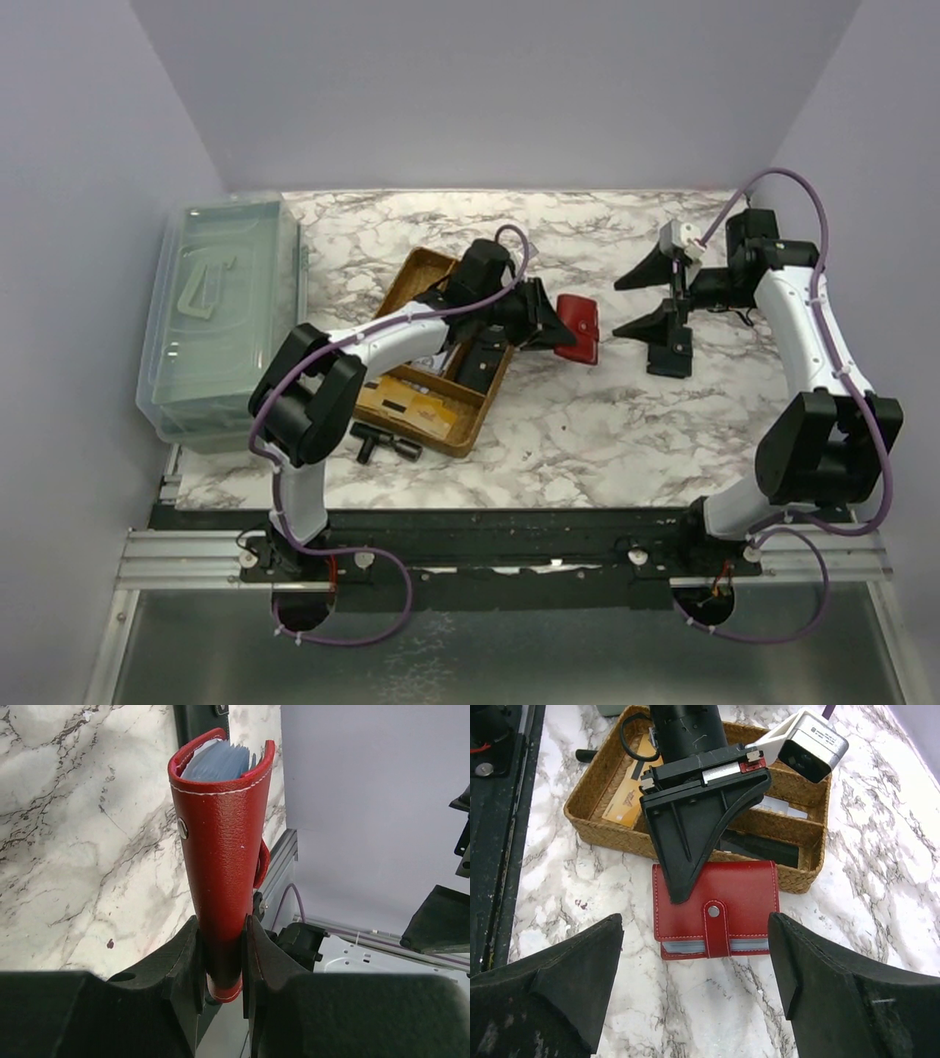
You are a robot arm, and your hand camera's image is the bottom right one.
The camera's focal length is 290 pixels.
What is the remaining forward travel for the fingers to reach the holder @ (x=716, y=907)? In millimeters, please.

Around 54 mm forward.

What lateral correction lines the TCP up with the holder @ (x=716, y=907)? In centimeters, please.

Just about 1.3 cm right.

